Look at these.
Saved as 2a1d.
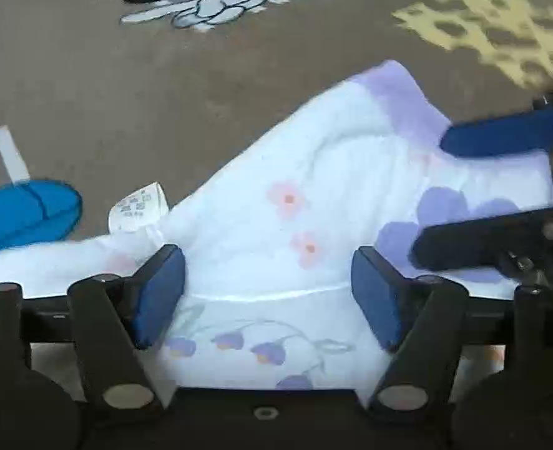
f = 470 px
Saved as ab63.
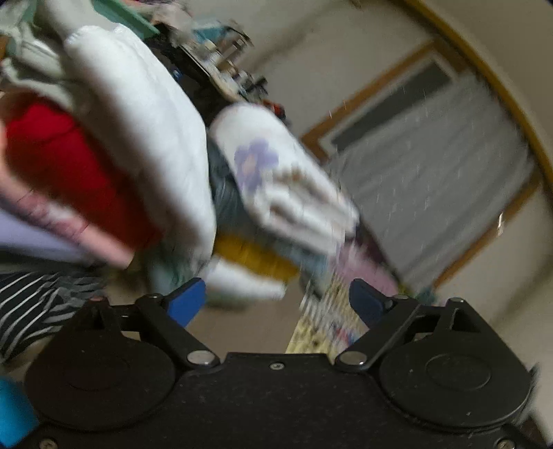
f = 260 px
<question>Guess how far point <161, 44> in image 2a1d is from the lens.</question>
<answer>326 mm</answer>
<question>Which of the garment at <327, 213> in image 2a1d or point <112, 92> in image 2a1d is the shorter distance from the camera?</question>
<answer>the garment at <327, 213> in image 2a1d</answer>
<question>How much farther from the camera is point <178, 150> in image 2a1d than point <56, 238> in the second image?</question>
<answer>91 mm</answer>
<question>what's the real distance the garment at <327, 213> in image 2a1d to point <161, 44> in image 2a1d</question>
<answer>240 mm</answer>
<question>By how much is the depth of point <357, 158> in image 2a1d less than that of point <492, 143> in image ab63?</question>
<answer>1230 mm</answer>
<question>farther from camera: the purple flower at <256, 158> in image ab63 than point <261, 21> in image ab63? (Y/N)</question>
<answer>N</answer>
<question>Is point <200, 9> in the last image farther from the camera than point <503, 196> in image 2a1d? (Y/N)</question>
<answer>Y</answer>
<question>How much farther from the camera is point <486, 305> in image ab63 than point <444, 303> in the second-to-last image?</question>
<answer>1460 mm</answer>
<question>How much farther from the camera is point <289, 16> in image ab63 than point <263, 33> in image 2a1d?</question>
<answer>1153 mm</answer>
